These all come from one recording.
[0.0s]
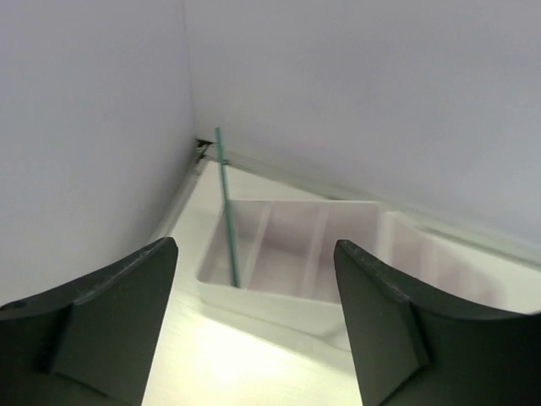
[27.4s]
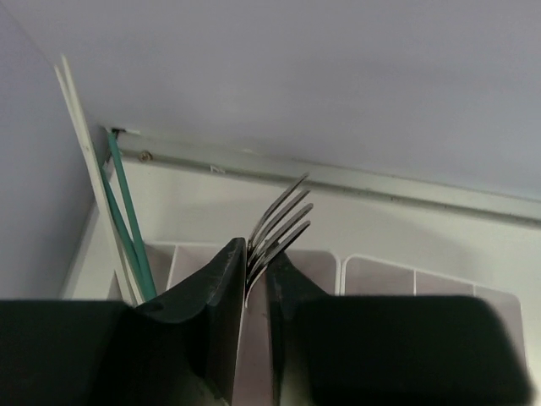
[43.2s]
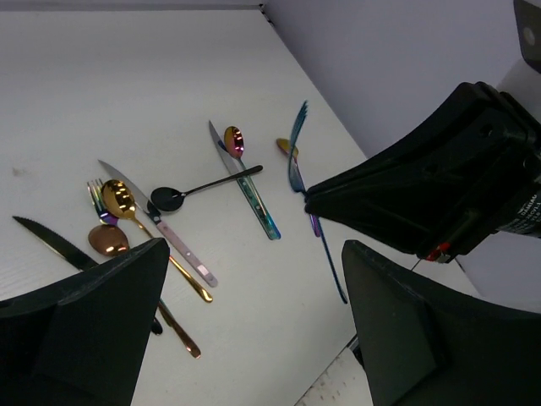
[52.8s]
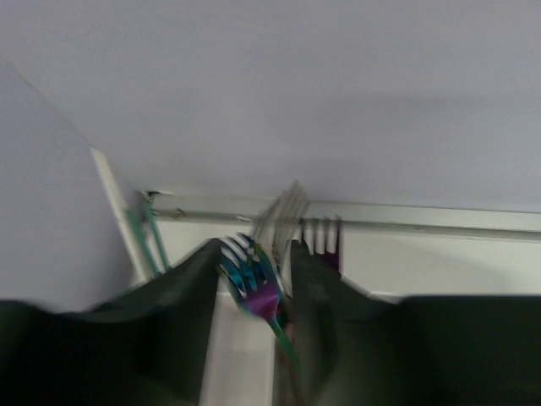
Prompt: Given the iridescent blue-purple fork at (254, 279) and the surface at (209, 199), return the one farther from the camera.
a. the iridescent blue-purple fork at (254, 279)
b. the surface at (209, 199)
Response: b

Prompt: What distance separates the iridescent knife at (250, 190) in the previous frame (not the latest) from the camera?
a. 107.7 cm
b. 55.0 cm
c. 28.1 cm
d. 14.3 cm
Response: b

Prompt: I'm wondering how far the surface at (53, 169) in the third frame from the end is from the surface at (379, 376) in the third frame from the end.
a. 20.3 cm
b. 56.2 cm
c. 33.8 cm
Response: c

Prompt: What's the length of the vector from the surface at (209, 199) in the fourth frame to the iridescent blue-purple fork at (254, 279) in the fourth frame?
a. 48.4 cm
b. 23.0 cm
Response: b

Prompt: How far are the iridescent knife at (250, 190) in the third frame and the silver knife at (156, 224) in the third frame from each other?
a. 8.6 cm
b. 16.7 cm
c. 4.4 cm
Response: b

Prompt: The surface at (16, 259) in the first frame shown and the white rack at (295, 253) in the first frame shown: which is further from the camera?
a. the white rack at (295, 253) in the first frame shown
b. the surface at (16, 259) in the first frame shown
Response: a

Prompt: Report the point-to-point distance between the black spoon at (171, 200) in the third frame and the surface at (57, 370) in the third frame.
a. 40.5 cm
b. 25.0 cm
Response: a

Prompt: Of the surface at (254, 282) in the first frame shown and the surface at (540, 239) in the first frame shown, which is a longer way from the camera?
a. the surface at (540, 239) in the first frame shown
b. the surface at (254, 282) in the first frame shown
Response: a

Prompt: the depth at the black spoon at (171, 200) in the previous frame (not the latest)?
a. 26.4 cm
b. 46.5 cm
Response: b

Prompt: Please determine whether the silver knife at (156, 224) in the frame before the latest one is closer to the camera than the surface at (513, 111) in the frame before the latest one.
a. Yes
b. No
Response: b

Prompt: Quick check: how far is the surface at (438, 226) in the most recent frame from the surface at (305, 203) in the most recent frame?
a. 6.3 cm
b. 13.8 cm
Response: b

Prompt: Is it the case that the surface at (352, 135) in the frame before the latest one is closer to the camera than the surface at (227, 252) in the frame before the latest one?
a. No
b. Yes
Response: a

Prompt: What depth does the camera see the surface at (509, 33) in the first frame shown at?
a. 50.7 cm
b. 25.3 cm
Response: b

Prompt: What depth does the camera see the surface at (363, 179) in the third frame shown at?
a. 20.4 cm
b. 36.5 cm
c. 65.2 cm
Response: a

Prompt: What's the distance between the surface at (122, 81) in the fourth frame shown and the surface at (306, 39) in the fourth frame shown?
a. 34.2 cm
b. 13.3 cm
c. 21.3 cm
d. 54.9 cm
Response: b

